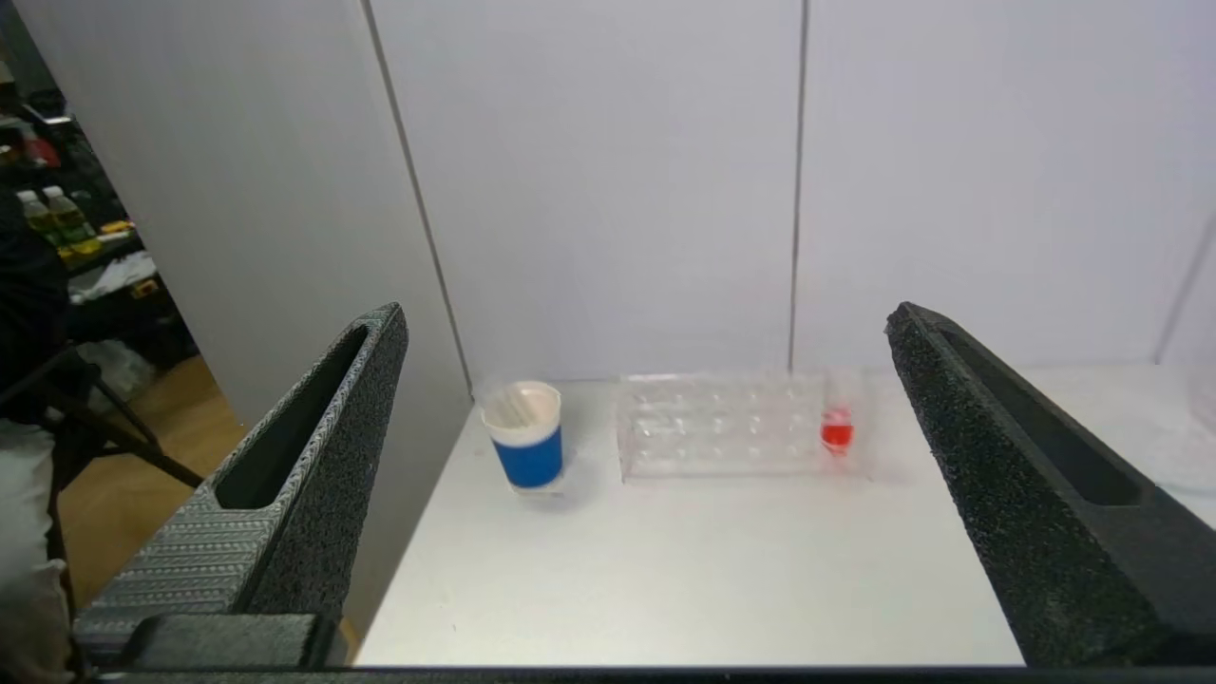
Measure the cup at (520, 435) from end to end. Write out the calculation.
True span ≈ 10.9 cm
Opposite edges: (519, 382), (523, 489)
Span in the image = sqrt((523 - 519)^2 + (489 - 382)^2) = 107 px
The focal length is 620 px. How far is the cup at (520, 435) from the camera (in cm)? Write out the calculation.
Depth = focal length * true span / span in the image = 620 * 10.9 / 107 = 63.2 cm
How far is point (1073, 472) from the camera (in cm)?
8.2
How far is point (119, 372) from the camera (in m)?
2.624
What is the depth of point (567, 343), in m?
0.773
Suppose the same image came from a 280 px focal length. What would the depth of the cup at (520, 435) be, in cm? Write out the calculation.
Depth = focal length * true span / span in the image = 280 * 10.9 / 107 = 28.5 cm
